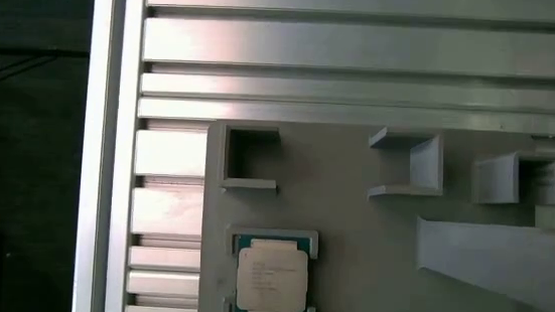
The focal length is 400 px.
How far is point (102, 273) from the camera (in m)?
0.270
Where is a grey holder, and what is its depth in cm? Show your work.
Position in the image: (411, 153)
Edges: (405, 129), (405, 194)
Size in the image = 194 − 129 = 65 px
Physical size ≈ 3.6 cm
Depth = focal length × physical size ÷ size in the image = 400 × 3.6 ÷ 65 = 22.2 cm
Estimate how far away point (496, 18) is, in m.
0.250
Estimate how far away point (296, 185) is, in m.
0.240
